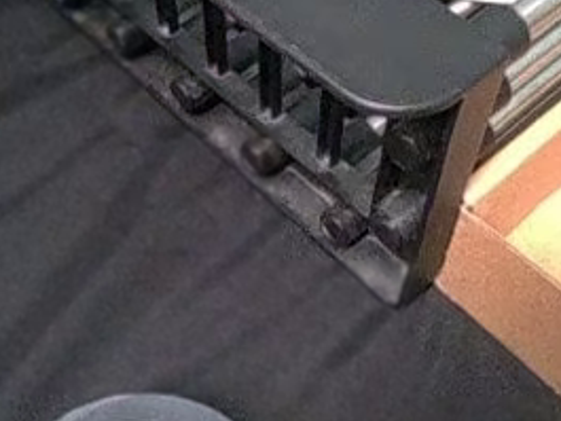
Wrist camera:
The spot at x=324, y=155 is at a depth of 22.0 cm.
The camera depth at the spot at x=477, y=358 is 21.2 cm.
The vector from the spot at x=396, y=13 to the spot at x=324, y=155 has a length of 6.7 cm.
The vector from the spot at x=447, y=163 to the spot at x=477, y=358 has a length of 6.7 cm.
Of the spot at x=447, y=163 and the spot at x=331, y=229, the camera is farther from the spot at x=331, y=229.
In this image, the depth of the spot at x=134, y=221 is roughly 23.7 cm.
Between the spot at x=396, y=13 and the spot at x=125, y=322, the more distant from the lens is the spot at x=125, y=322.
Measured point to point, the spot at x=331, y=229 and the spot at x=125, y=322 are 6.0 cm apart.
